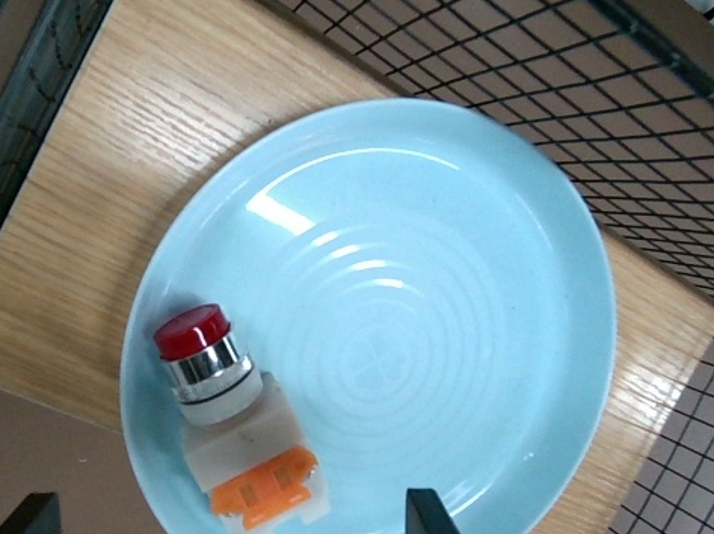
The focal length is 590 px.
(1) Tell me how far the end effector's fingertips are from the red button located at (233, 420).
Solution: around 2.7 cm
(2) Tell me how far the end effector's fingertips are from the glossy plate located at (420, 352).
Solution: around 9.6 cm
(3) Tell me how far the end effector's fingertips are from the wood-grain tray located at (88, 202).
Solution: around 10.3 cm
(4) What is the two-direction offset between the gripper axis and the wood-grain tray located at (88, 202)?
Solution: left 4.9 cm, up 8.5 cm
